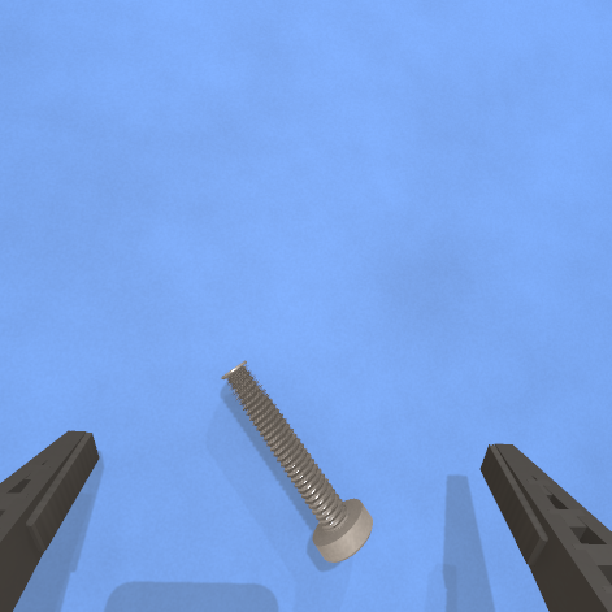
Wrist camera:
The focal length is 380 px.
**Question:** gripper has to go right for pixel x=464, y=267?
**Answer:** Yes.

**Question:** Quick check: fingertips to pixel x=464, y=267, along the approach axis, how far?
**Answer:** 4.5 cm.

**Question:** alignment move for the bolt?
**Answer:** 0.8 cm to the right and 1.2 cm down.

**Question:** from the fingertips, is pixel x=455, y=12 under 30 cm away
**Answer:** Yes.

